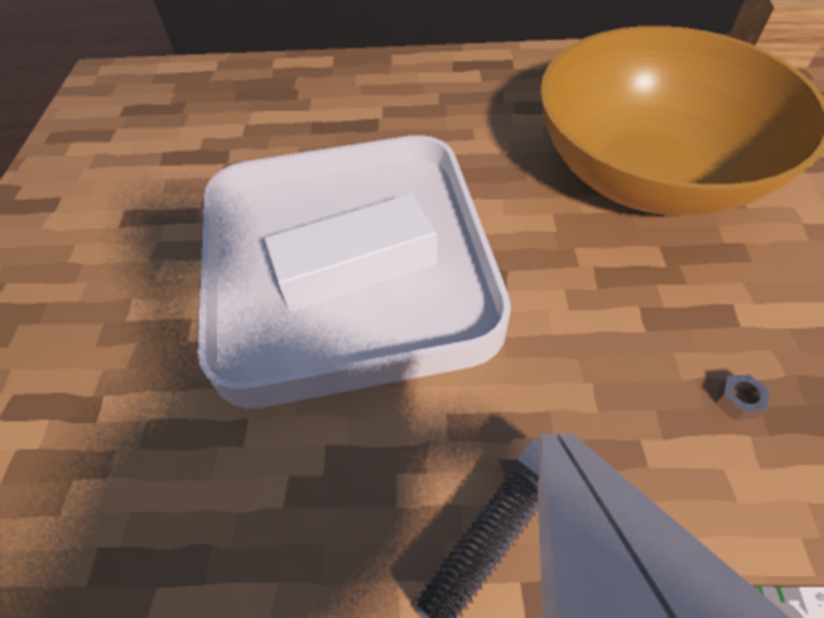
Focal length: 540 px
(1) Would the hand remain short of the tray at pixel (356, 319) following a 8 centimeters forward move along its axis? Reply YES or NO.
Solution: YES
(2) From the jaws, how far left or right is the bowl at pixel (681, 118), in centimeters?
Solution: Roughly 13.3 centimeters right for the bowl at pixel (681, 118).
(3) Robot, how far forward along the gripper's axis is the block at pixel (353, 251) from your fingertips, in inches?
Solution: Still 5.3 inches.
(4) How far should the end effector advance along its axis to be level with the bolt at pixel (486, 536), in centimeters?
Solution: Approximately 3.9 centimeters.
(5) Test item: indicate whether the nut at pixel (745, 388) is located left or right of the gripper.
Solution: The answer is right.
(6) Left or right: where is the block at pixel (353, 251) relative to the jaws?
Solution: Left.
